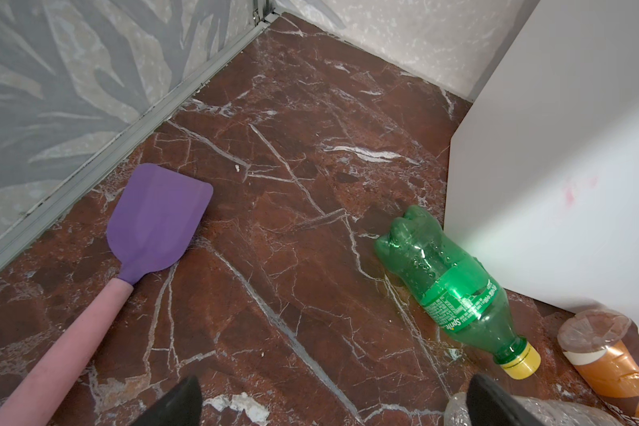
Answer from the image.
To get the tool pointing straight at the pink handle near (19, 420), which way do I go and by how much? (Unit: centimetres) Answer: The move is 18.3 centimeters to the left and 7.2 centimeters down.
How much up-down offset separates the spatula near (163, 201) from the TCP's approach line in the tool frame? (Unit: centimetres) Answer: Should be 0.6 centimeters up.
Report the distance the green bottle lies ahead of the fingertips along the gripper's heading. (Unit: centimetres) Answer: Approximately 11.7 centimeters.
